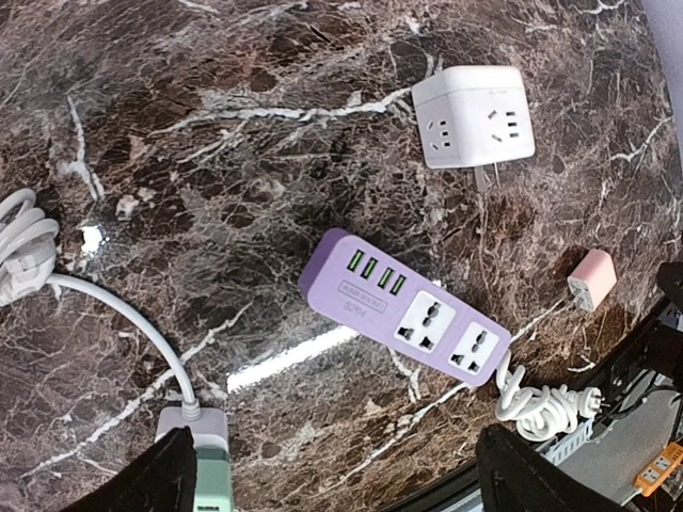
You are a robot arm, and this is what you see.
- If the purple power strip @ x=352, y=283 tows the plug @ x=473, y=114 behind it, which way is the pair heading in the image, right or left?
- left
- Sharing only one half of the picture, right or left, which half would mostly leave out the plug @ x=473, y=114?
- left
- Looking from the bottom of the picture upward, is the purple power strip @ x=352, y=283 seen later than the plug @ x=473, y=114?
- no
